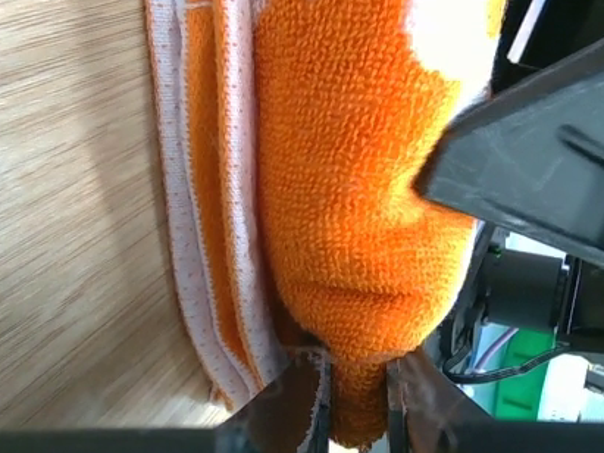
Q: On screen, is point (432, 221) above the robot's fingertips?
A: yes
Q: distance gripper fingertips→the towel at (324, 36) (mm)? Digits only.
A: 74
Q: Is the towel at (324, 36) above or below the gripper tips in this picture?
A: above
